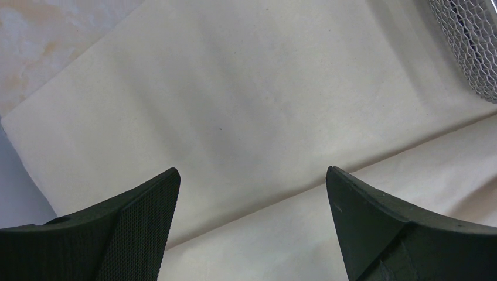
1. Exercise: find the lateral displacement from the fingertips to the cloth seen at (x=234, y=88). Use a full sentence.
The left/right displacement of the cloth seen at (x=234, y=88) relative to the tool tip is 1.7 centimetres to the left.
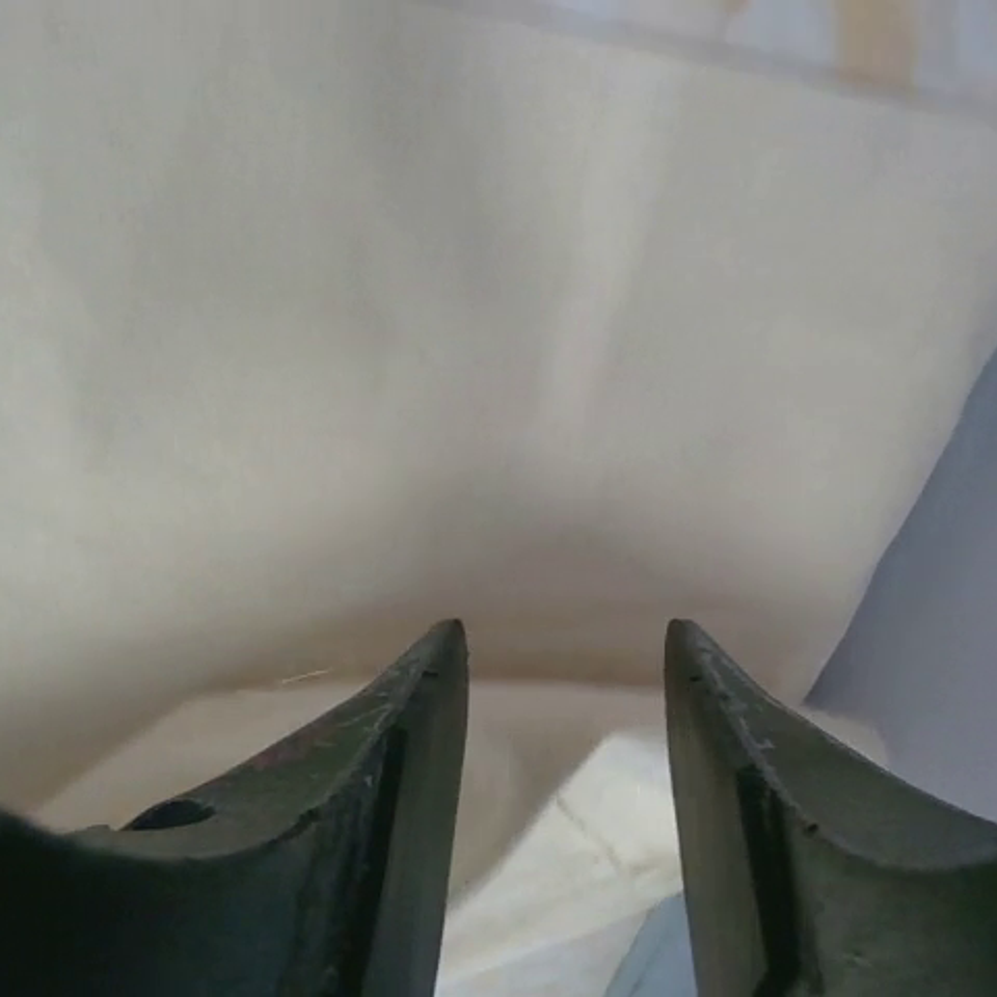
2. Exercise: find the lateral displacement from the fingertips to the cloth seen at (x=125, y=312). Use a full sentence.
The left/right displacement of the cloth seen at (x=125, y=312) relative to the tool tip is 7.7 centimetres to the left.
